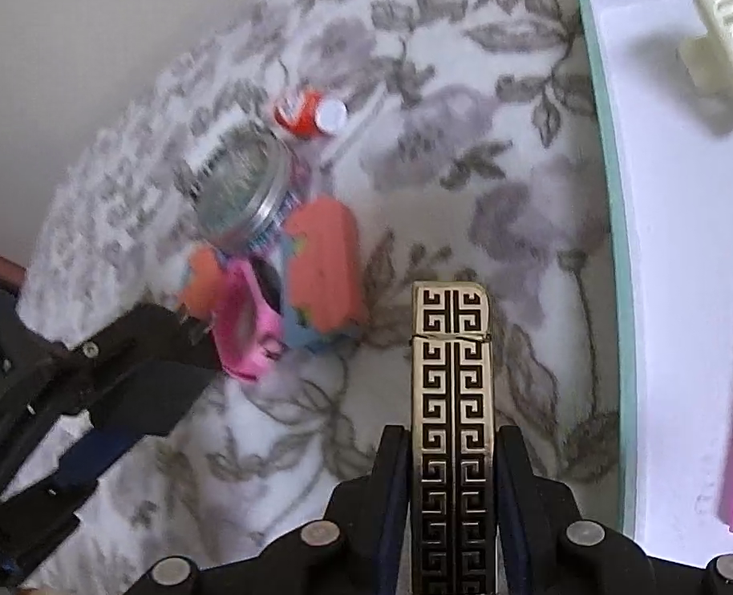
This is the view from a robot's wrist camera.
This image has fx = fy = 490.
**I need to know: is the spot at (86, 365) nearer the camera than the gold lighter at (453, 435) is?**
no

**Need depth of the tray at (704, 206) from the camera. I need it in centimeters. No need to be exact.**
14cm

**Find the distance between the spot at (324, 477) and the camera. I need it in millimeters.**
204mm

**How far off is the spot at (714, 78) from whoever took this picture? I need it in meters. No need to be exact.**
0.14m

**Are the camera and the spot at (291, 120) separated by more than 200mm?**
yes

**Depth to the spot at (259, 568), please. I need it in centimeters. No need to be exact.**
7cm

